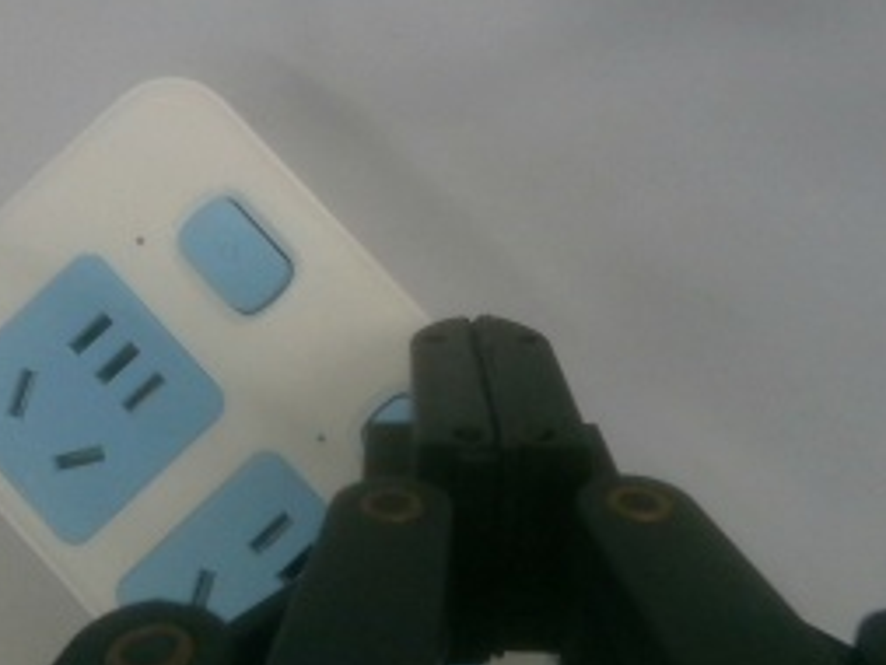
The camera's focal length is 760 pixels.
How long is the blue button seen at (229,246) please, in inches? Tell me briefly.
It comes to about 0.7 inches.
Jaw opening for the blue button seen at (229,246), in inches? Tell me briefly.
I'd say 0.5 inches.
How far away from the viewer does the blue button seen at (229,246) sit, in inches? Tell me briefly.
Looks like 4.7 inches.
